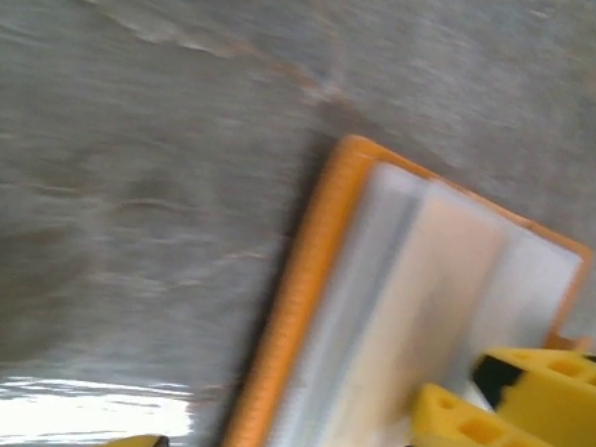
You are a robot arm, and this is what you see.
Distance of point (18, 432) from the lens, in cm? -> 10.2 cm.
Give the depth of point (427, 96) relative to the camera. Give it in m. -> It's 0.151 m away.
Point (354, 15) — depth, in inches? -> It's about 5.1 in away.
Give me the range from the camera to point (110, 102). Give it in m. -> Looks like 0.098 m.
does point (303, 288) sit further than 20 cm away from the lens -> nope
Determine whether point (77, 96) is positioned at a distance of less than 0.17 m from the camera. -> yep
